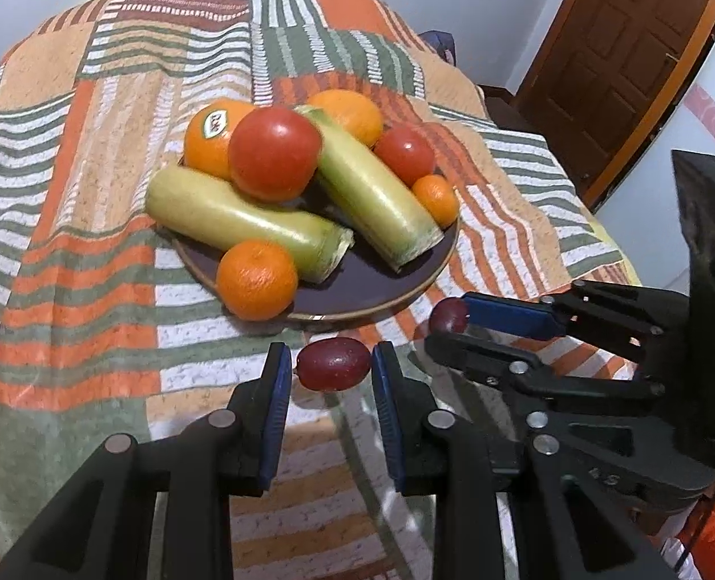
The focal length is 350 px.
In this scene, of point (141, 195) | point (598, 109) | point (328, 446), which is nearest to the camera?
point (328, 446)

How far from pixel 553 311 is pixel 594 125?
6.423 ft

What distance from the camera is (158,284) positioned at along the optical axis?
0.550 feet

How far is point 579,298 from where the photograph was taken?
15.3 cm

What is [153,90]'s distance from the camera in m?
0.241

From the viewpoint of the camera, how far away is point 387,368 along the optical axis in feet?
0.347

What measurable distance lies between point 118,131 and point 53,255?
0.398ft

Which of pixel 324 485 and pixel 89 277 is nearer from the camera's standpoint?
pixel 324 485

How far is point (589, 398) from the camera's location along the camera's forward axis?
102 mm

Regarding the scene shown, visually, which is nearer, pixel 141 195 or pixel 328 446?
pixel 328 446

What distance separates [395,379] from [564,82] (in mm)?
2161

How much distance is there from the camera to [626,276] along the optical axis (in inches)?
11.83

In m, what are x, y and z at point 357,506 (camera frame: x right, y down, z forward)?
(0.002, 0.096, 0.134)

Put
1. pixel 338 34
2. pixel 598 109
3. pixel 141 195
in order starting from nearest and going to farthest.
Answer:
pixel 141 195 < pixel 338 34 < pixel 598 109

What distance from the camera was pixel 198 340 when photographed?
162mm

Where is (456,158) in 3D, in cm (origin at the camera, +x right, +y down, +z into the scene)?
(8.9, -11.5, 28.7)

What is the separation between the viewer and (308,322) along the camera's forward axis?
7.38 inches

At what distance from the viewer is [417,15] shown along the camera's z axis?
1175 millimetres

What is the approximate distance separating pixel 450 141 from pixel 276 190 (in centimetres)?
21.1

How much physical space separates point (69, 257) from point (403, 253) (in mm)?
200

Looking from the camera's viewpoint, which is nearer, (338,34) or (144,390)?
(144,390)

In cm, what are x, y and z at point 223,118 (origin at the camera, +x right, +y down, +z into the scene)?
(-7.7, -9.9, 17.5)

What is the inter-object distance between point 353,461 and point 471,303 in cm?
9.7
